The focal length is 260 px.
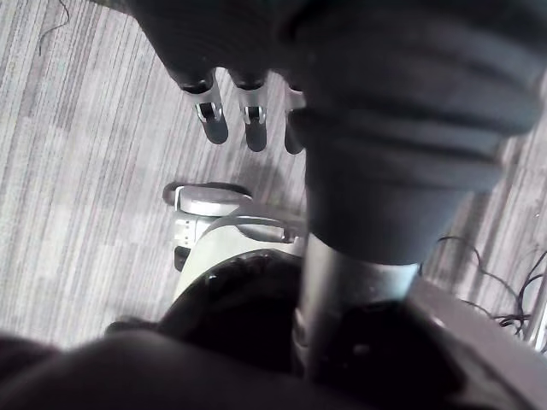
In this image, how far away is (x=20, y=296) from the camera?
0.566 m

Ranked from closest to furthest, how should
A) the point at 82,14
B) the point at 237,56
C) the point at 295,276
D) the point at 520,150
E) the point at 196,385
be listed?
the point at 196,385 → the point at 237,56 → the point at 295,276 → the point at 82,14 → the point at 520,150

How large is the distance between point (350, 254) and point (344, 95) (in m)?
0.041

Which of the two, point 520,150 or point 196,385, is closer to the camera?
point 196,385

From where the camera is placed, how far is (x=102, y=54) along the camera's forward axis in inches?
21.22

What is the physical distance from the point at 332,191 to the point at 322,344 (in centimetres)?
5.1

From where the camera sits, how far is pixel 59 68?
1.730 feet

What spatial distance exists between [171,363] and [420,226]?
2.70 inches

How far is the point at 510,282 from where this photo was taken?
0.739 metres

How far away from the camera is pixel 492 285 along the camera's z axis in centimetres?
72.9

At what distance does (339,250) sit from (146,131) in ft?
2.040

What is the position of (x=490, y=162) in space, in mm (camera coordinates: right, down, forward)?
(48, -11, 59)

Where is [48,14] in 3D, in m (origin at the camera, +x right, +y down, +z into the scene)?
(-0.469, -0.402, 0.509)

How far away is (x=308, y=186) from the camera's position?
72 mm

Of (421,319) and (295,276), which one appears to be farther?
(295,276)

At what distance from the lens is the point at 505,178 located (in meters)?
0.689

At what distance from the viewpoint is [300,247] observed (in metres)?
0.171

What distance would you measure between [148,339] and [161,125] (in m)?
0.608

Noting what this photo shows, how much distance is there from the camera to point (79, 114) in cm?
54.7

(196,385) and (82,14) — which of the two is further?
(82,14)

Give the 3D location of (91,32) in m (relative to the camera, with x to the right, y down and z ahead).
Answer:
(-0.390, -0.372, 0.530)

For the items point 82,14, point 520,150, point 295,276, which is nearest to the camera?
point 295,276
